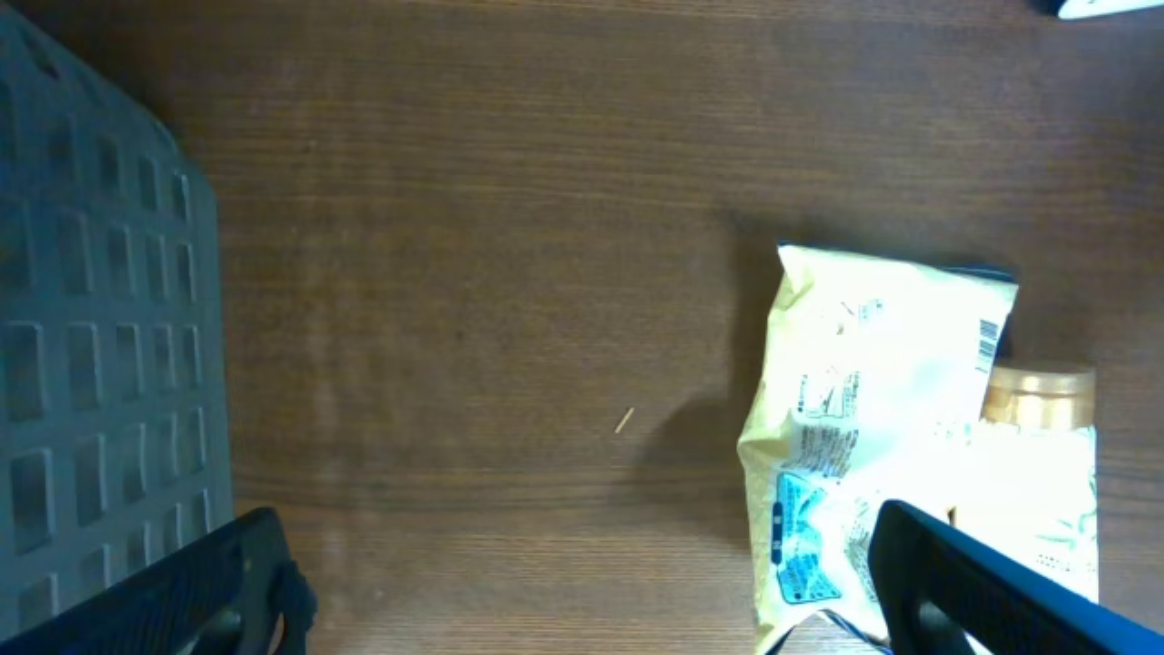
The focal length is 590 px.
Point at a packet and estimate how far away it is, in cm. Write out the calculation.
Pixel: (883, 324)
Endpoints: (826, 612), (899, 263)
Apparent size = sqrt((899 - 826)^2 + (612 - 263)^2) = 357 px
Real size: about 16.9 cm
Distance = focal length * real size / apparent size = 590 * 16.9 / 357 = 27.9 cm
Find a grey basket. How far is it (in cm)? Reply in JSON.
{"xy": [115, 466], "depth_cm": 21.6}
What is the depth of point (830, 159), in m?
0.32
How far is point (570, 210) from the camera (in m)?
0.32
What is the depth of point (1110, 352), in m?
0.33
